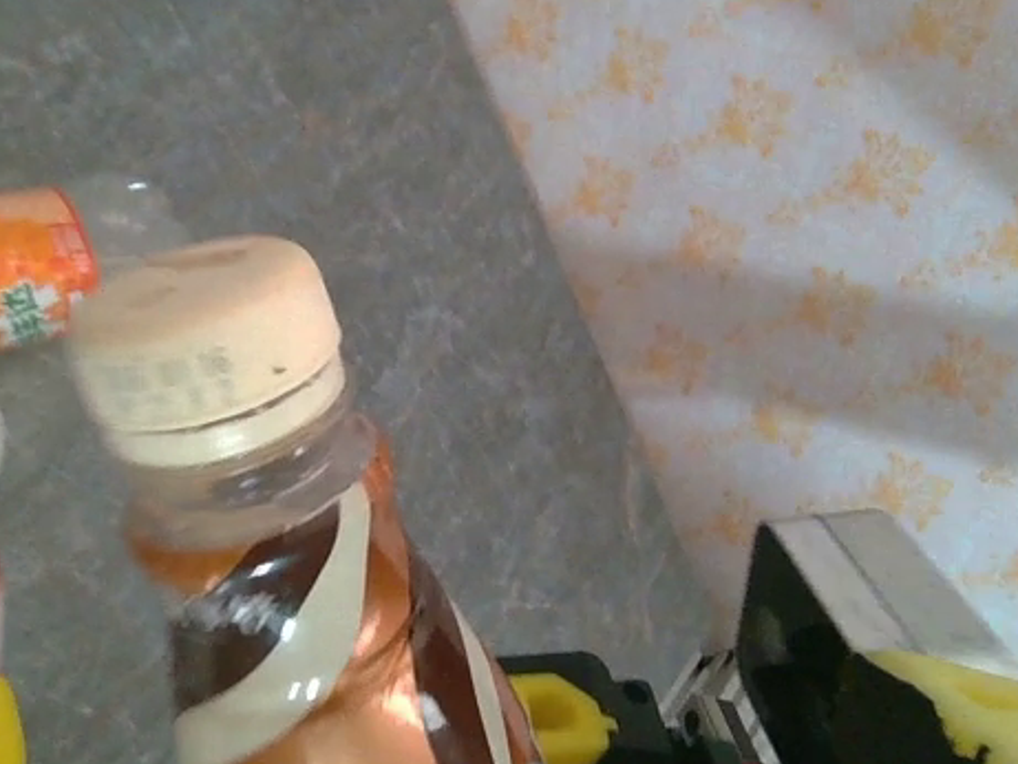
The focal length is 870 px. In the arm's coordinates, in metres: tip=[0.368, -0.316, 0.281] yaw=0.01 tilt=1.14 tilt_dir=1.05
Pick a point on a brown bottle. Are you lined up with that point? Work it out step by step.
Brown bottle: pixel (312, 683)
Spot straight below the gripper: (255, 712)
Error right in the image: about 0.005 m
Error up in the image: about 0.003 m
Image right, in the arm's axes = (cos(yaw), sin(yaw)) = (cos(0.01), sin(0.01)) = (1.000, 0.010)
Image up, in the arm's axes = (-sin(yaw), cos(yaw)) = (-0.010, 1.000)
Move = error right * image right + error up * image up = 0.005 * (1.000, 0.010) + 0.003 * (-0.010, 1.000) = (0.005, 0.003) m
Goal = tip + move = (0.368, -0.316) + (0.005, 0.003) = (0.373, -0.313) m
Distance to move = sqrt(0.005^2 + 0.003^2) = 0.006 m
Lined up (within 0.02 m)? 0.006 < 0.02, so yes
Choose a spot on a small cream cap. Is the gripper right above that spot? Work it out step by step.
Small cream cap: pixel (193, 343)
Spot straight below the gripper: (255, 712)
Error right in the image: about -0.024 m
Error up in the image: about 0.039 m
Image right, in the arm's axes = (cos(yaw), sin(yaw)) = (cos(0.01), sin(0.01)) = (1.000, 0.010)
Image up, in the arm's axes = (-sin(yaw), cos(yaw)) = (-0.010, 1.000)
Move = error right * image right + error up * image up = -0.024 * (1.000, 0.010) + 0.039 * (-0.010, 1.000) = (-0.024, 0.039) m
Goal = tip + move = (0.368, -0.316) + (-0.024, 0.039) = (0.344, -0.277) m
Distance to move = sqrt((-0.024)^2 + 0.039^2) = 0.046 m
Lined up (within 0.02 m)? 0.046 >= 0.02, so no
